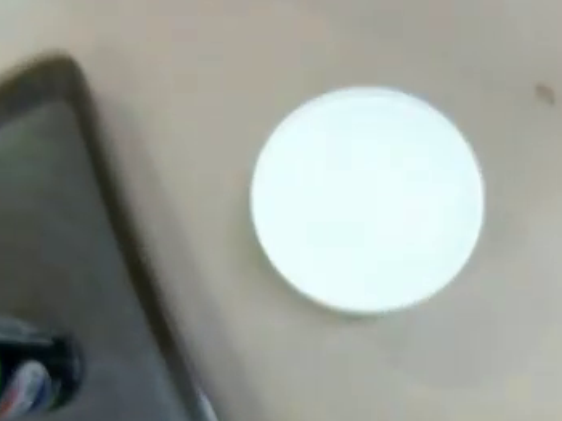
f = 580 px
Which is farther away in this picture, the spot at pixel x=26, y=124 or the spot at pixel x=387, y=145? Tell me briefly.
Looks like the spot at pixel x=26, y=124.
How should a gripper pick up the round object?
Grip it gently by opposite edges.
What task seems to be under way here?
It may be a tabletop pick-and-place task, but no action is clearly visible.
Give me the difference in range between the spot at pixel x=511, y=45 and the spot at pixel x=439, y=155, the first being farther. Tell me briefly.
It's 10.6 centimeters farther away.
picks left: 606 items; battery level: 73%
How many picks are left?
606 items
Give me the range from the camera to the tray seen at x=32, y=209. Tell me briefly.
Maybe 32.0 centimeters.
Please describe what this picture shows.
A blurry view of a pale surface with a plain white round object on it and, at the left, part of a dark tray holding a dark item with a red, white and blue logo.
